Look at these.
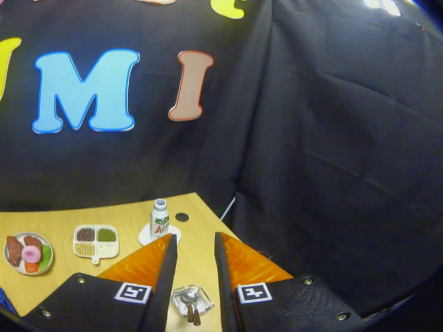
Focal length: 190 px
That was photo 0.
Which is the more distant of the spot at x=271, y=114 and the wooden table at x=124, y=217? the spot at x=271, y=114
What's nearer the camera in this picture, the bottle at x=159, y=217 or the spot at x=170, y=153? the bottle at x=159, y=217
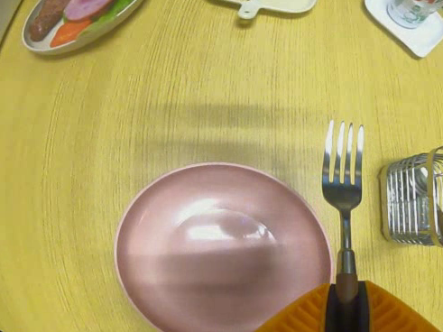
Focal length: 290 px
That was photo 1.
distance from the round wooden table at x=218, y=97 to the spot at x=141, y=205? roughly 14.9 centimetres
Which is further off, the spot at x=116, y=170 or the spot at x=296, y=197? the spot at x=116, y=170
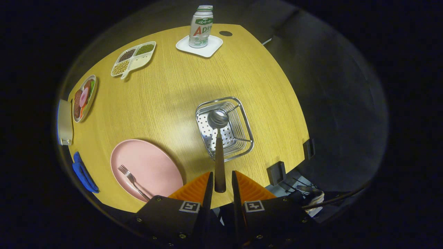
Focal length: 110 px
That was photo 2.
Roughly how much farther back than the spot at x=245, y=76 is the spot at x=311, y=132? roughly 32.7 centimetres
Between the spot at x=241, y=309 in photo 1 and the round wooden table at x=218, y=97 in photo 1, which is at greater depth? the round wooden table at x=218, y=97 in photo 1
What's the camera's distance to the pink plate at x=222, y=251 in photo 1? roughly 27.4 centimetres
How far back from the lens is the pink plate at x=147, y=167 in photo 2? roughly 20.3 centimetres
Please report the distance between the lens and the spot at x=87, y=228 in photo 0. roughly 50.4 centimetres
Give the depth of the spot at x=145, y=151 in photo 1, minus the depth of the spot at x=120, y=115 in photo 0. -25.0 centimetres
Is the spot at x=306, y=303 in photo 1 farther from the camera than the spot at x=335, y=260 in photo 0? no
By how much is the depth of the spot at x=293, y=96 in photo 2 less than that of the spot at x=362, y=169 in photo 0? 25.2 centimetres
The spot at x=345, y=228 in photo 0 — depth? roughly 65.3 centimetres
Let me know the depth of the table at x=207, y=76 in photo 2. roughly 27.3 centimetres
